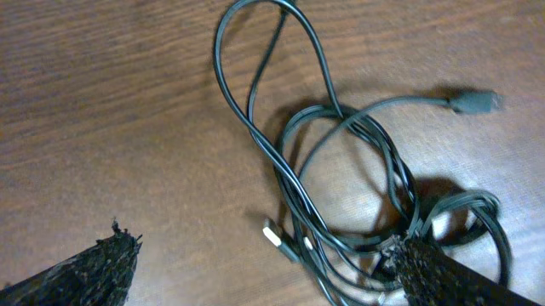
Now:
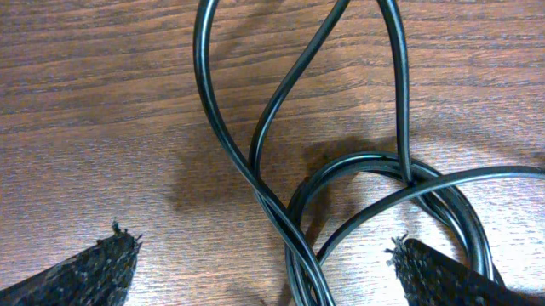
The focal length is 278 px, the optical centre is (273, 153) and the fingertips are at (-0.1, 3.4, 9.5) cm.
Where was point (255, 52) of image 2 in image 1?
[234, 55]
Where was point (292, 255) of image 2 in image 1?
[282, 178]
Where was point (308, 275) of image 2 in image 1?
[294, 188]
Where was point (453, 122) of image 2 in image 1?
[363, 79]
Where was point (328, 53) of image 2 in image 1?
[280, 49]
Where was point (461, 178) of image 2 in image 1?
[372, 111]
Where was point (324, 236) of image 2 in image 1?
[299, 165]
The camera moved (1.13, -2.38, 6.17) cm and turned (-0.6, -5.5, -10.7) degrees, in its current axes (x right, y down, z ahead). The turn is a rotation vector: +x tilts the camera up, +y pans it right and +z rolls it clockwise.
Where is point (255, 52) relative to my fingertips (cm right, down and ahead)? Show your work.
In image 1: (234, 55)
Lens distortion: small
Without the rotation = (234, 55) rotated by (0.6, 5.5, 10.7) degrees = (280, 49)
Disparity in x = 280 − 255 = 25 px
Pixels from centre = 280 − 273 = 7 px
Depth = (focal length × move right − pixels from centre × move ahead) / disparity = (278 × 1.13 − 7 × 6.17) / 25 = (314.14 − 43.19) / 25 = 270.95 / 25 = 10.8 cm
Right of the camera = (x − centre x) × depth / focal length = (255 − 273) × 10.8 / 278 = -0.7 cm
Down from the camera = (y − centre y) × depth / focal length = (52 − 153) × 10.8 / 278 = -3.9 cm
From the fingertips = (right, down, depth) − fingertips = (-0.7, -3.9, 10.8) − (-0.1, 3.4, 9.5) = (-0.6, -7.3, 1.3) cm
Between the fingers? no
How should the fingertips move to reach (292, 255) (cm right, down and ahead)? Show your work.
In image 1: (282, 178)
Lens distortion: small
Without the rotation = (282, 178) rotated by (0.6, 5.5, 10.7) degrees = (304, 179)
Disparity in y = 179 − 255 = -76 px
Pixels from centre = 179 − 153 = 26 px
Depth = (focal length × move down − pixels from centre × move ahead) / disparity = (278 × (-2.38) − 26 × 6.17) / (-76) = (-661.64 − 160.42) / (-76) = -822.06 / (-76) = 10.8 cm
Right of the camera = (x − centre x) × depth / focal length = (292 − 273) × 10.8 / 278 = 0.7 cm
Down from the camera = (y − centre y) × depth / focal length = (255 − 153) × 10.8 / 278 = 4.0 cm
From the fingertips = (right, down, depth) − fingertips = (0.7, 4.0, 10.8) − (-0.1, 3.4, 9.5) = (0.8, 0.6, 1.3) cm
Between the fingers? maybe
